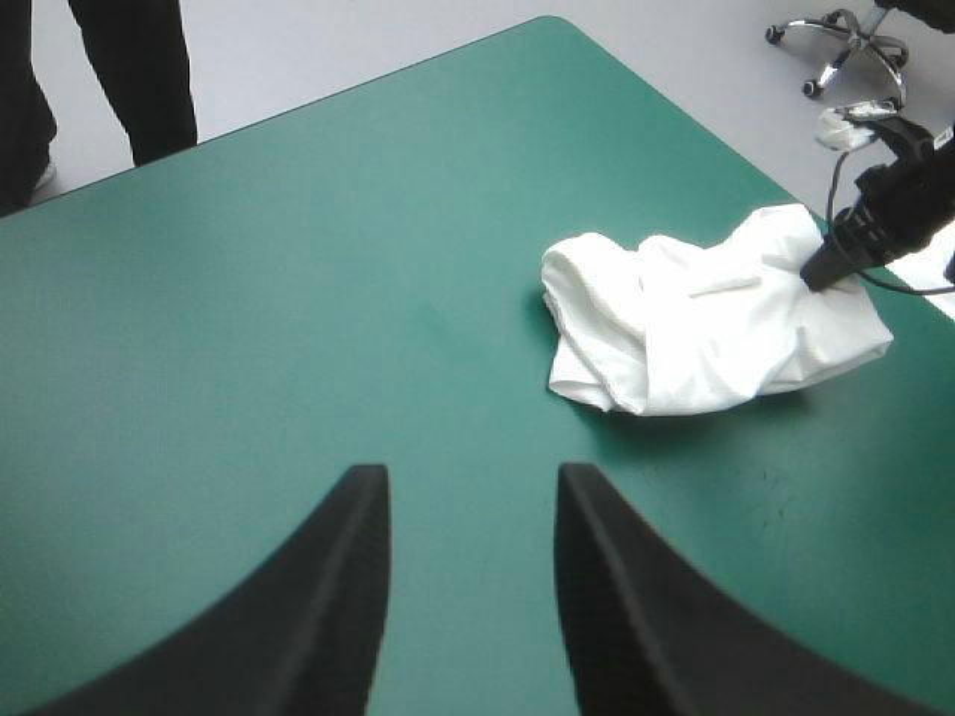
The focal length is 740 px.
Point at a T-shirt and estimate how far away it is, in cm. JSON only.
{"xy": [702, 330], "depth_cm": 56.0}
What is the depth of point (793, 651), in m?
0.069
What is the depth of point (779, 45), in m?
2.438
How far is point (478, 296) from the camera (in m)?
0.630
